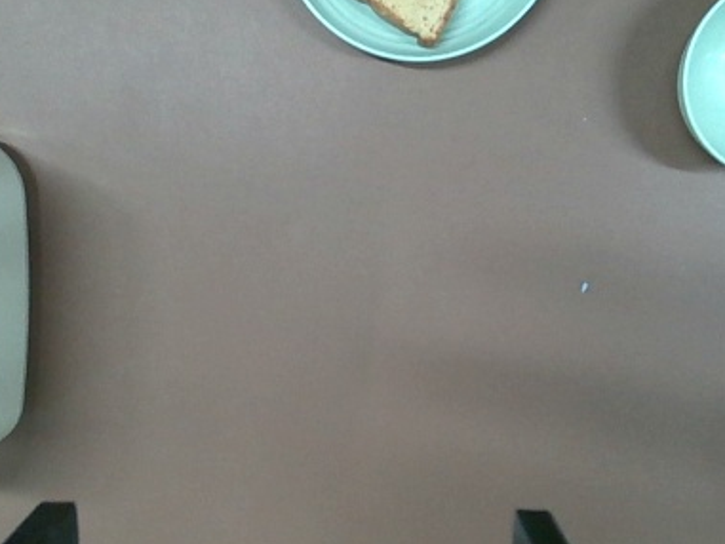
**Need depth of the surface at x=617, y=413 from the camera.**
58.0 centimetres

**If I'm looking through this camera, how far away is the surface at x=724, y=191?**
54.8 centimetres

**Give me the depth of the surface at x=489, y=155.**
55.1 centimetres

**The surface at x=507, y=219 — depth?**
55.8 centimetres

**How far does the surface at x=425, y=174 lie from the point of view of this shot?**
55.5 centimetres

